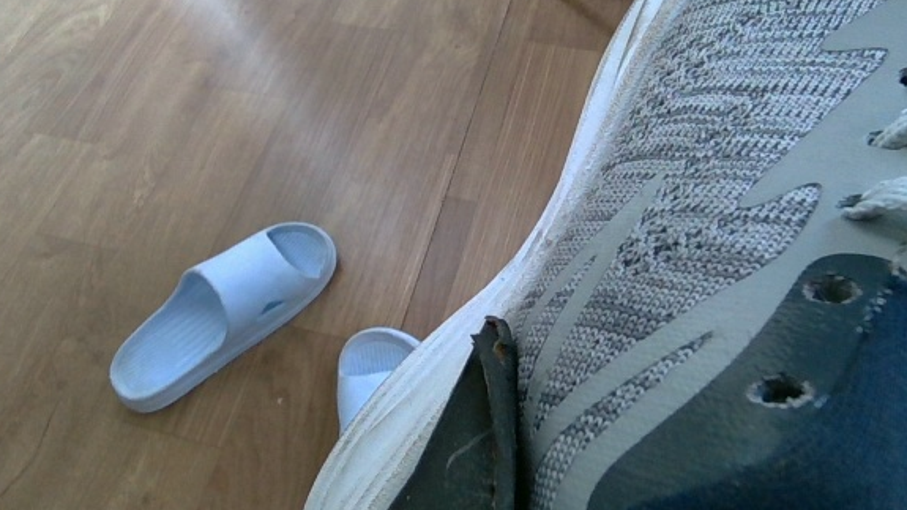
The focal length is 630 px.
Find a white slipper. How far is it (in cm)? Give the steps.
Location: (240, 296)
Edge pixels: (112, 383), (327, 233)
Size in the image = sqrt((327 - 112)^2 + (383 - 233)^2) = 262 px
Physical size: about 24.3 cm
Distance = focal length * physical size / size in the image = 630 * 24.3 / 262 = 58.4 cm
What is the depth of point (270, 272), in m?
0.603
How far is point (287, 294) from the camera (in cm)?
60.9
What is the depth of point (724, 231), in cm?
8.1
